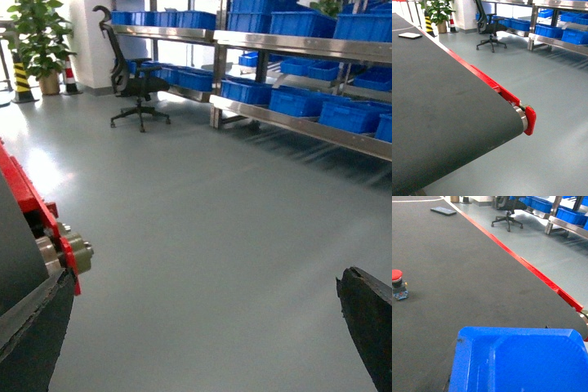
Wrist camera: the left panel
### Suppose you drive the end effector forward by 38 cm. Would you still come up short of the red cap at column 69, row 254?
a: No
b: Yes
a

### How much lateral travel brings the tool tip in line with the red cap at column 69, row 254?
a: 17 cm right
b: 17 cm left
b

